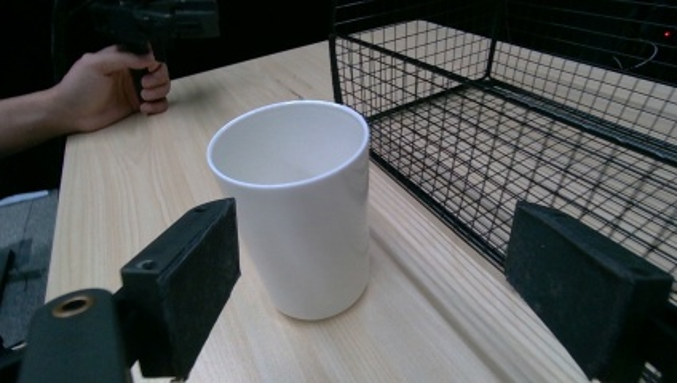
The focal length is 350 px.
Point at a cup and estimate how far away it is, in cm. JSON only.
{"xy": [288, 153], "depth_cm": 19.6}
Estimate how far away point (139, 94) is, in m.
0.42
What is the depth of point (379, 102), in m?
0.41
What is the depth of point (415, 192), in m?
0.27
